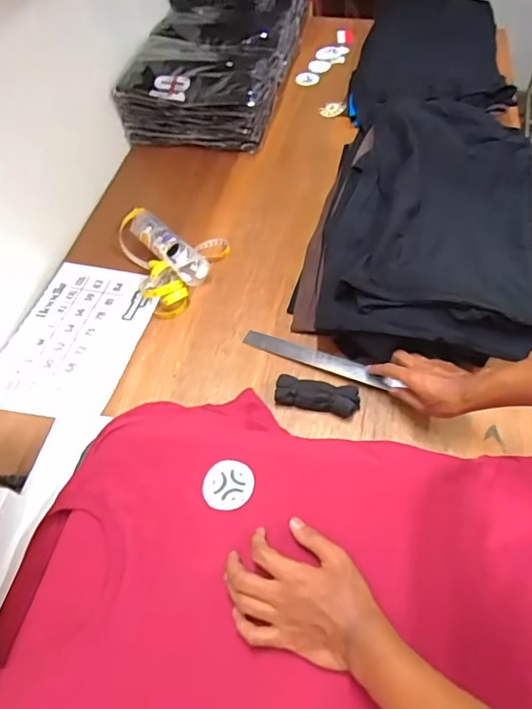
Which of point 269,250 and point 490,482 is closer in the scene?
point 490,482

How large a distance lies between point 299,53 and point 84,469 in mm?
1209

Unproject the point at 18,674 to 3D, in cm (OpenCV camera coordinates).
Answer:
(-23.3, 30.9, 52.9)

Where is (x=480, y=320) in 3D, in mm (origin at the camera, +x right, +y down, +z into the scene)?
(300, -48, 638)

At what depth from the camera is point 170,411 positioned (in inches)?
27.89

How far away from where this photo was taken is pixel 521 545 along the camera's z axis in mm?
599

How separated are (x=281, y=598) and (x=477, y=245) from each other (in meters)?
0.57

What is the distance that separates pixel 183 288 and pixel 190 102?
17.28 inches

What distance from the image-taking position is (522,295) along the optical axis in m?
0.66

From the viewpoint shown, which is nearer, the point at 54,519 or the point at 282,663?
the point at 282,663

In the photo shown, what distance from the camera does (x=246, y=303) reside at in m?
0.88

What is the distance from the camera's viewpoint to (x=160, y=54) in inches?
43.11

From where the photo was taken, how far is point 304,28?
131.7 cm

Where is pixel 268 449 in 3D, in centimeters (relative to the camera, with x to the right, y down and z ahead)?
(0.8, 11.8, 62.8)

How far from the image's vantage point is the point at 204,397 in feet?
2.61

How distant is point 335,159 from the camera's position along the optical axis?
1.11 metres

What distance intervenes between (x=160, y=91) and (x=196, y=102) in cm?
8.4

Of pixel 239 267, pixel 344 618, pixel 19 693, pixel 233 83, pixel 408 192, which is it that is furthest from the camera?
pixel 233 83

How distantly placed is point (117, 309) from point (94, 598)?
1.606ft

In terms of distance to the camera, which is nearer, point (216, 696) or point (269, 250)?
point (216, 696)

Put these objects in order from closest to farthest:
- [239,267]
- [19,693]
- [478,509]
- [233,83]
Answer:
[19,693] < [478,509] < [239,267] < [233,83]

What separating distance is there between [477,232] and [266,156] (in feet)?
1.78

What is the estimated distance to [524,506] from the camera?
0.62m
